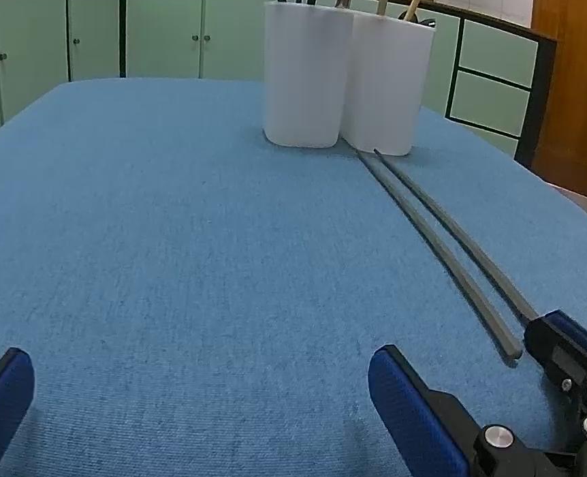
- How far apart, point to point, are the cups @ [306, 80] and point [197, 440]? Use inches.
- They're about 11.2in apart.
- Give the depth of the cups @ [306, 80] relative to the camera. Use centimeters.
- The cups @ [306, 80] sits about 32.4cm away.
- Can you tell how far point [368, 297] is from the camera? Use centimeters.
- Maybe 18.7cm.
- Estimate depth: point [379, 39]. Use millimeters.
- That's 317mm.
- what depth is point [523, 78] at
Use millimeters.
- It's roughly 1552mm from the lens.
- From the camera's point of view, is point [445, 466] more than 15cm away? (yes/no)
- No.
